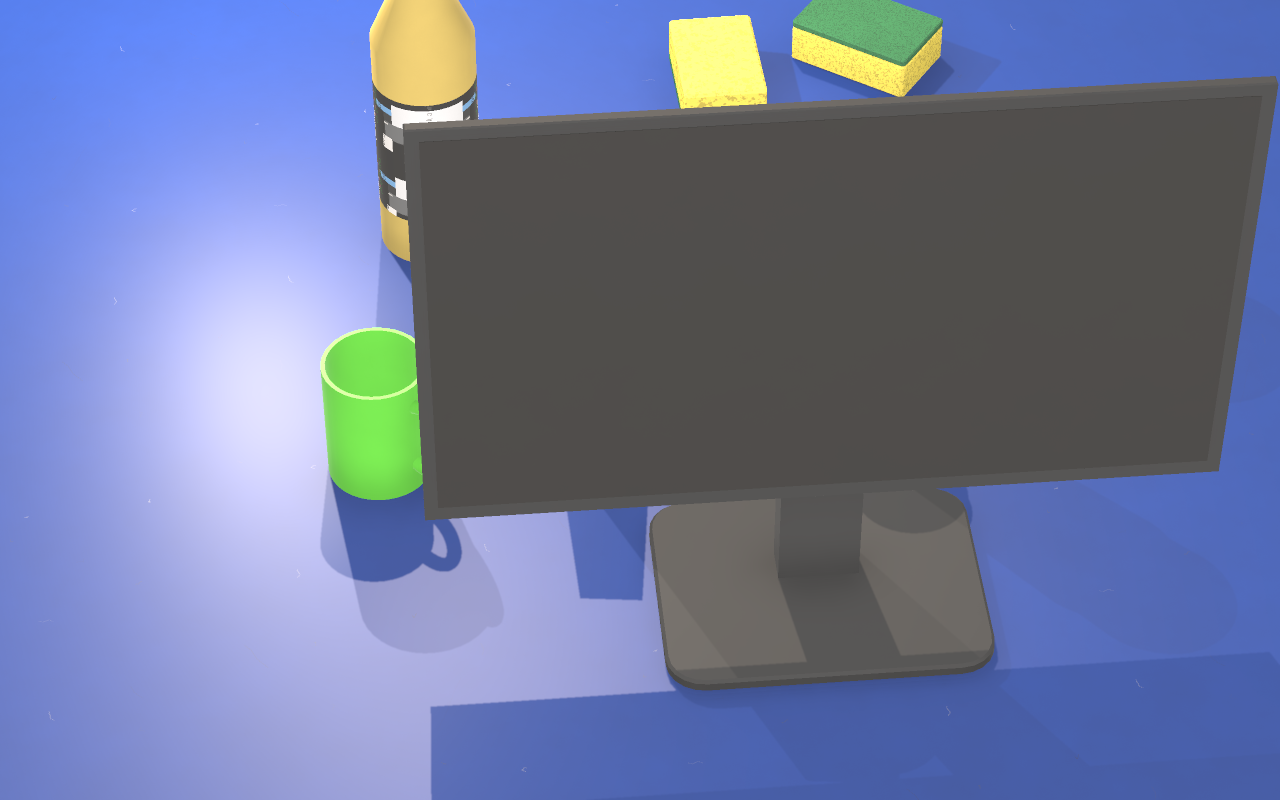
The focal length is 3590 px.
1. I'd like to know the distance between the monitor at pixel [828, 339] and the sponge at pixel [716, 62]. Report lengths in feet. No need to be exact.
2 ft.
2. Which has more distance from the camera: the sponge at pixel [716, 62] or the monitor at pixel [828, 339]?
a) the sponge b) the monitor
a)
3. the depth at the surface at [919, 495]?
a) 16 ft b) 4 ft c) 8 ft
c)
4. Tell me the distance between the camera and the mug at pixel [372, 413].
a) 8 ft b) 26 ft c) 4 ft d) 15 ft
a)
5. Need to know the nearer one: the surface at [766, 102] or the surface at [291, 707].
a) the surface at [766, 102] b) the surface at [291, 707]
b)
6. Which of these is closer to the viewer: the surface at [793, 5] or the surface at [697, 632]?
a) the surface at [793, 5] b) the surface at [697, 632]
b)
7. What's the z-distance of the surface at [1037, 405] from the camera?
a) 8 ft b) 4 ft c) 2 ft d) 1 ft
a)
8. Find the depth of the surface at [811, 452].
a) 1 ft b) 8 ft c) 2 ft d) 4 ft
b)
